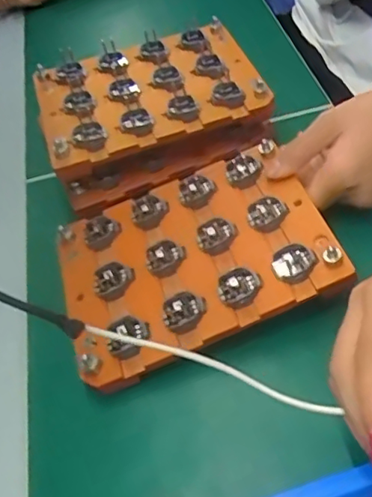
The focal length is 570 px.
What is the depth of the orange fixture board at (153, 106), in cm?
51.0
